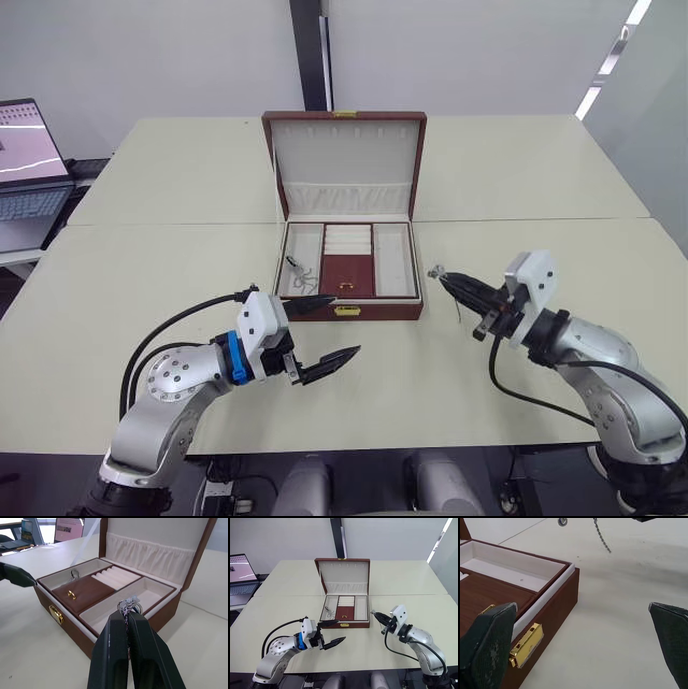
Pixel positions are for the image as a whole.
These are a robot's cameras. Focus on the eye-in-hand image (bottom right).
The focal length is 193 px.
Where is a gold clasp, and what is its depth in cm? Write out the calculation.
Pixel: (526, 641)
Endpoints: (511, 665), (542, 627)
Size in the image = √((542 - 511)² + (665 - 627)²) = 49 px
Physical size ≈ 3.7 cm
Distance = focal length · physical size / size in the image = 193 · 3.7 / 49 = 14.6 cm
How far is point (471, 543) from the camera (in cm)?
27.0
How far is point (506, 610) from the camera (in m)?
0.087
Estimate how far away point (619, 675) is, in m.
0.169
